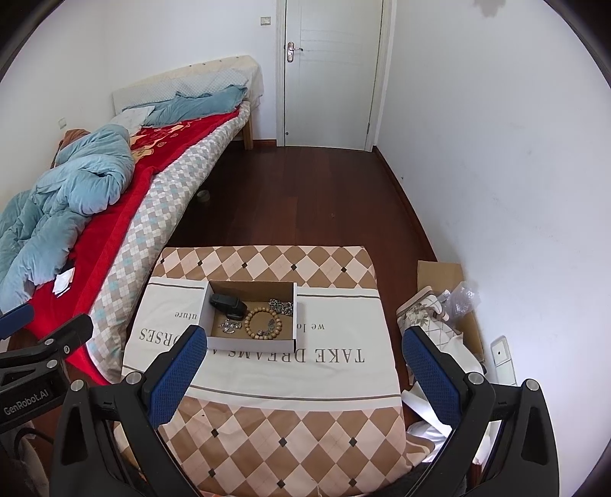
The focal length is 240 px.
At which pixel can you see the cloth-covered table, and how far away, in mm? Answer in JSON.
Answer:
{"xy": [344, 382], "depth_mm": 393}

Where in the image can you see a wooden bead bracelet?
[264, 323]

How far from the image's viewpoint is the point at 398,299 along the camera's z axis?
1058mm

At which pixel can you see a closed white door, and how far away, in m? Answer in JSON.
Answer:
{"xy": [328, 73], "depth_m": 1.556}

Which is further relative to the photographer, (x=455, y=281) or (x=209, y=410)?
(x=455, y=281)

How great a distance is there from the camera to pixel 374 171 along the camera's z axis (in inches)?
73.54

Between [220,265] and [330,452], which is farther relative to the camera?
[220,265]

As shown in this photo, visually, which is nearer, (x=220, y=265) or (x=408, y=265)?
(x=220, y=265)

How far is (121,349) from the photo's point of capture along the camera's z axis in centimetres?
43.1

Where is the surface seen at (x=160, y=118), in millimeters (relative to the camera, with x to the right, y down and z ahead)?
(-1190, -1175, 1423)

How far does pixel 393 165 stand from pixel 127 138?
6.303 feet

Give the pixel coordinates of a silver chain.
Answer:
(282, 306)

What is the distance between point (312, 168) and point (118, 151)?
57.29 inches

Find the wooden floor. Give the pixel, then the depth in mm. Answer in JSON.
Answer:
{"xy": [306, 199], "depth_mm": 1532}

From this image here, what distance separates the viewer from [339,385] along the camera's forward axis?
0.389m

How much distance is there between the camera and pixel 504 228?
1.978 feet

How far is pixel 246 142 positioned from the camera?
6.619 feet

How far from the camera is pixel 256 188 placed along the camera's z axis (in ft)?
5.279

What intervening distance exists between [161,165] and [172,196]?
23.7 cm

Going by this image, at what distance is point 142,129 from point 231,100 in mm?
819

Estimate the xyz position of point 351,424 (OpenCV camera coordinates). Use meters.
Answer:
(0.084, 0.292, 0.340)

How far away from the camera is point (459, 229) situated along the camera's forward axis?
0.898 metres

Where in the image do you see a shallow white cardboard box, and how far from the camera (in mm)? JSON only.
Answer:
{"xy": [252, 343], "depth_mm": 387}
